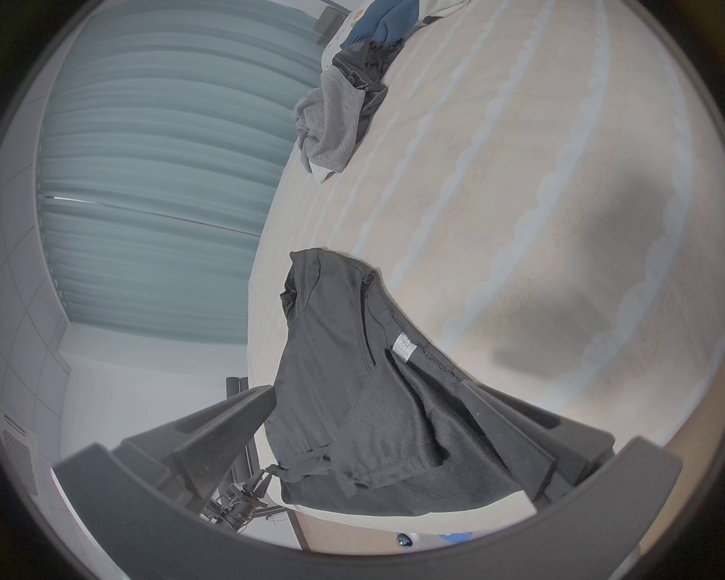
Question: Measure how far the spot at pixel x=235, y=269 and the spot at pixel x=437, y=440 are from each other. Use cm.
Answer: My estimate is 199.9 cm.

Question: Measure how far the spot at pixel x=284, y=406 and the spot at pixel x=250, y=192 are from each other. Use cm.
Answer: My estimate is 149.3 cm.

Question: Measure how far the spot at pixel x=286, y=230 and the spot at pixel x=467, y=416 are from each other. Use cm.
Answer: My estimate is 63.8 cm.

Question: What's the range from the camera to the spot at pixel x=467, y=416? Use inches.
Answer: It's about 4.3 in away.

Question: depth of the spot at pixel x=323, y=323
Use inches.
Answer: 10.9 in or so.

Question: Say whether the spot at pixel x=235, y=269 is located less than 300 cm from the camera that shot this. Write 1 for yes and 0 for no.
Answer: 1

